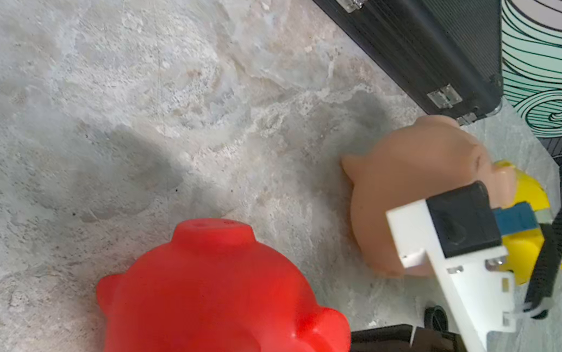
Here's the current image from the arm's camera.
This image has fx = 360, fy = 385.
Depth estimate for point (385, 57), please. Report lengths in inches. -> Estimated at 16.8 inches.
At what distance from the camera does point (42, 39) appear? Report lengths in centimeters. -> About 20.0 centimeters from the camera.
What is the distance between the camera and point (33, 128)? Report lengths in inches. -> Roughly 7.3 inches.
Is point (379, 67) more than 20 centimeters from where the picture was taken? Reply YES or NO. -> YES
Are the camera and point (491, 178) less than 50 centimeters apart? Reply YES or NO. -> YES
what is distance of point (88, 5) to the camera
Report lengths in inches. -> The depth is 8.8 inches.
